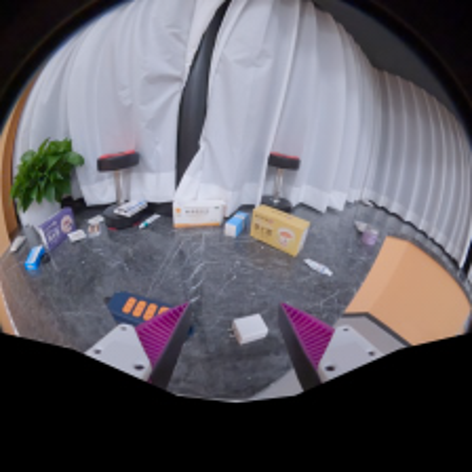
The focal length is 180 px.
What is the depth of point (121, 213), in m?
0.53
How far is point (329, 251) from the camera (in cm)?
58.6
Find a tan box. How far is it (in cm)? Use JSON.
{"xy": [287, 232], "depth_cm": 53.1}
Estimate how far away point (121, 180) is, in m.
0.55
